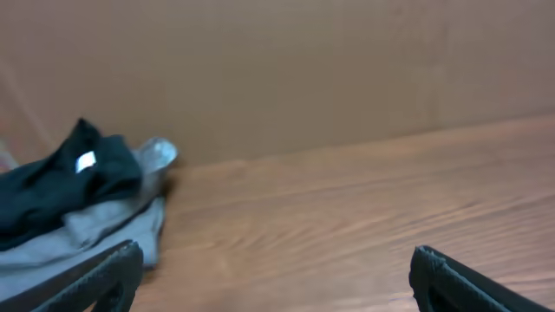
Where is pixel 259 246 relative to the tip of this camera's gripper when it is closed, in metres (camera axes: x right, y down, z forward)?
(-0.025, 0.086, 0.281)

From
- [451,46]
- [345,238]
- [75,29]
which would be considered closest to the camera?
[345,238]

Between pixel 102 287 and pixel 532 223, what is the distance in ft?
1.511

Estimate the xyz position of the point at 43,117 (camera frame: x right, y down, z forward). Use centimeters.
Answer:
(-45.8, -7.7, 54.1)

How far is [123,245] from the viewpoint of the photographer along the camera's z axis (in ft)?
0.285

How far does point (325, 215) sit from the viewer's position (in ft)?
1.373

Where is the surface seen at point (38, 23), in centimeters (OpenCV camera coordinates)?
(-40.2, -22.3, 46.5)

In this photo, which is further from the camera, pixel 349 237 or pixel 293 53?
pixel 293 53

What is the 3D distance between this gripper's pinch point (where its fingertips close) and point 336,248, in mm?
284

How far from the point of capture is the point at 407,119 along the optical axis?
0.617 metres

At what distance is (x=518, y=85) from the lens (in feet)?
1.988

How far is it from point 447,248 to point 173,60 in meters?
0.520

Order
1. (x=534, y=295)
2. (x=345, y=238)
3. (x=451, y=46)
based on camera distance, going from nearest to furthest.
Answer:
1. (x=534, y=295)
2. (x=345, y=238)
3. (x=451, y=46)

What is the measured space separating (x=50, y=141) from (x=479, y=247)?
750mm

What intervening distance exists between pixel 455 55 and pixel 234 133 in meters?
0.476

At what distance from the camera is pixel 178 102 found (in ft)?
1.807

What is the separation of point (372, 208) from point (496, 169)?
23.6 cm

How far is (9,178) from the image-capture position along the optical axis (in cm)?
39.9

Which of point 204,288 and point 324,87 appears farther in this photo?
point 324,87

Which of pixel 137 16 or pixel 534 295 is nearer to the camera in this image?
pixel 534 295

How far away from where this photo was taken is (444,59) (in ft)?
1.845

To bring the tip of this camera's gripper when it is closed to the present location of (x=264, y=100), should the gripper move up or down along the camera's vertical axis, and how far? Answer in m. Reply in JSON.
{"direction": "up", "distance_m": 0.146}

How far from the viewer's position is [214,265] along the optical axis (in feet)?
1.168

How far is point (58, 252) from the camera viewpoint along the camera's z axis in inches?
12.32

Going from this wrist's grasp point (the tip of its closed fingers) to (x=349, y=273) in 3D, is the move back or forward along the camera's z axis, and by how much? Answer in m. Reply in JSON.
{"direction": "forward", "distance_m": 0.224}

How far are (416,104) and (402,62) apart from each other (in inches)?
3.96

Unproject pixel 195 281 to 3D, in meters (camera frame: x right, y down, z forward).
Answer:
(-0.101, 0.150, 0.337)
